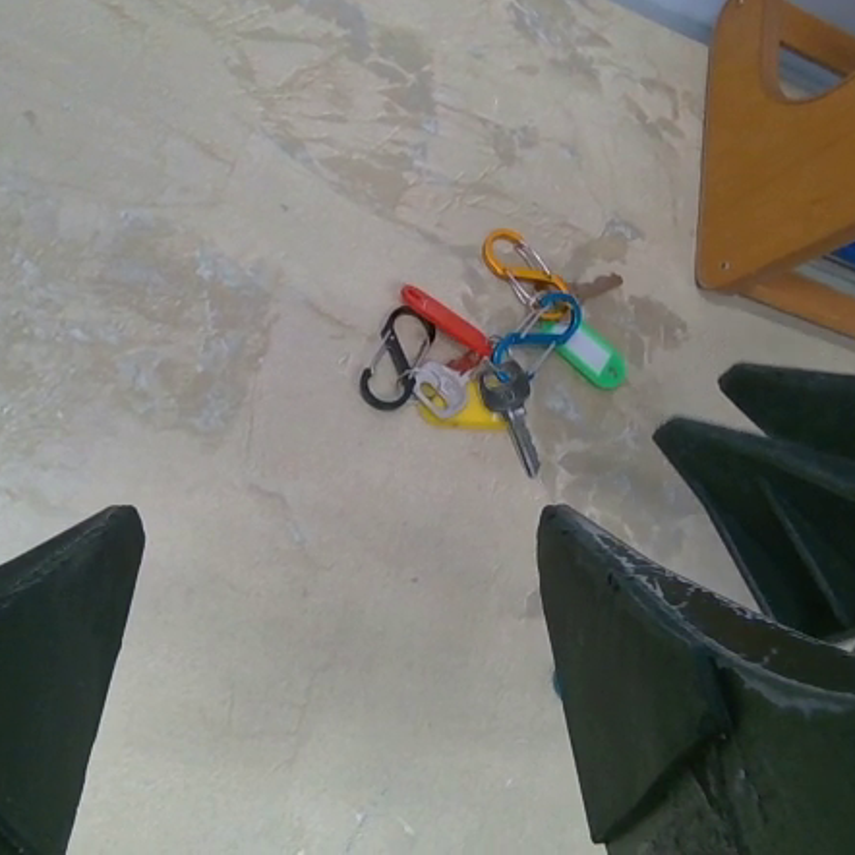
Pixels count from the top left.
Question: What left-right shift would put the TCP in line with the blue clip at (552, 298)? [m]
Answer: right: 0.090

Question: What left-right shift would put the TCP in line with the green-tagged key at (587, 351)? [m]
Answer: right: 0.108

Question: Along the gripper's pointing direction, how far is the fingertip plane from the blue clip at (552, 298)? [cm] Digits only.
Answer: 18.8

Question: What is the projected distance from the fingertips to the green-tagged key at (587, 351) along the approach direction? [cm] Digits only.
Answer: 17.5

